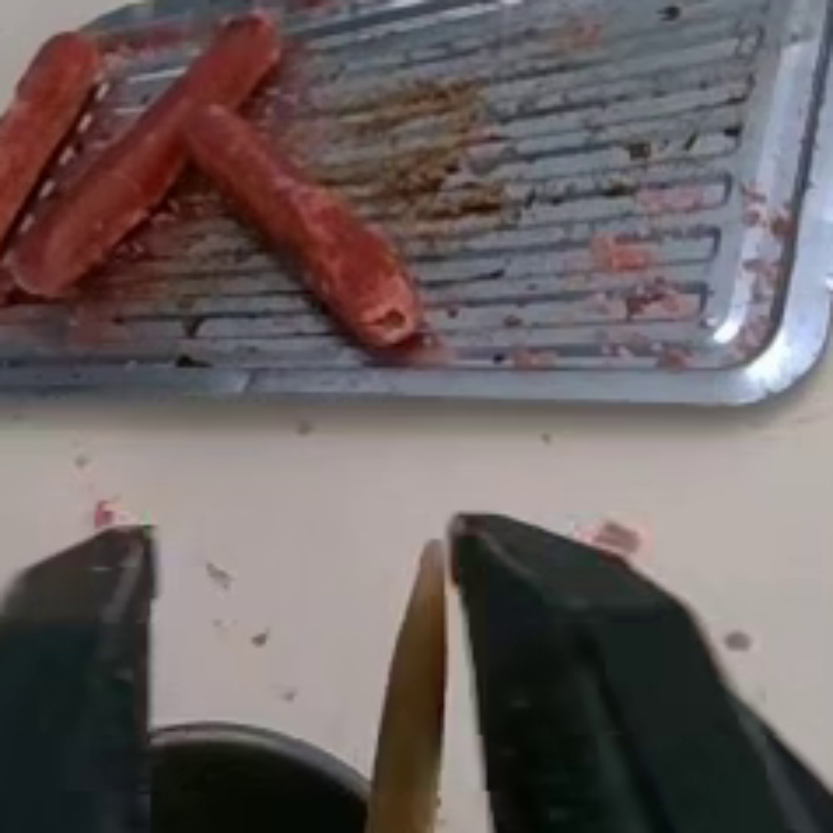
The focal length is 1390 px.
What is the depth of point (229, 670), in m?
0.24
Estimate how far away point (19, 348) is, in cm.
32.9
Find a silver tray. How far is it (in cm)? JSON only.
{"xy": [593, 96], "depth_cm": 28.5}
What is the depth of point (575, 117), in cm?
28.4
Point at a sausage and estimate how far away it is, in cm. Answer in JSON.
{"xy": [127, 176], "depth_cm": 32.8}
